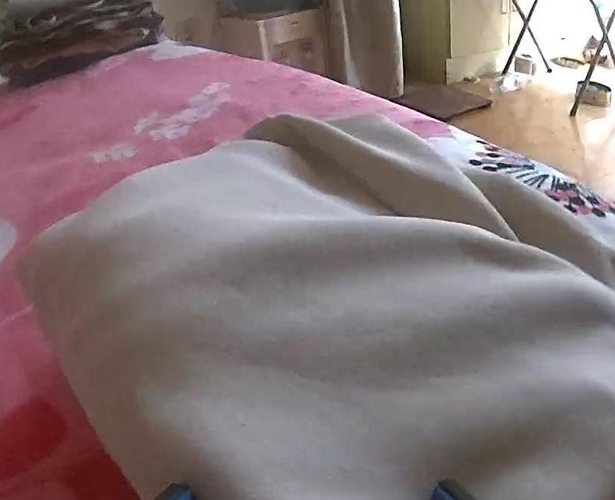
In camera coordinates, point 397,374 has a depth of 16.4 cm.
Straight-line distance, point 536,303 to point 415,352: 4.7 cm.
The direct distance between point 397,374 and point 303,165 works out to 12.4 cm.
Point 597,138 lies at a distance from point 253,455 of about 183.9 cm.
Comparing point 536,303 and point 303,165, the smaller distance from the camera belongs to point 536,303.
